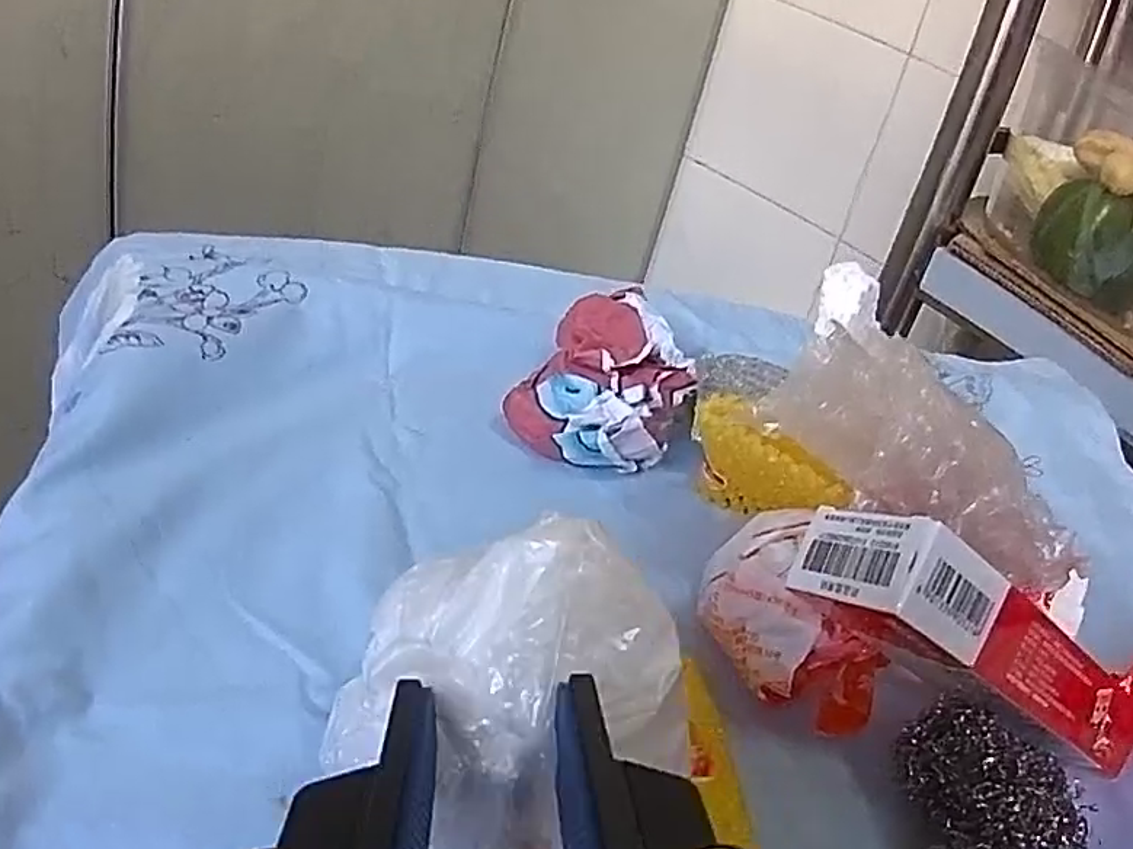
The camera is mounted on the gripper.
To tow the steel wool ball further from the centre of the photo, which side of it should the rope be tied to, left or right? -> right
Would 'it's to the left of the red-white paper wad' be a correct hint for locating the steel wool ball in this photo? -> no
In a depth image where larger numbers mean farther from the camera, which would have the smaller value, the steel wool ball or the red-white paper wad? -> the steel wool ball
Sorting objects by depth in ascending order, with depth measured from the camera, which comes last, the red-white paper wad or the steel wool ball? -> the red-white paper wad
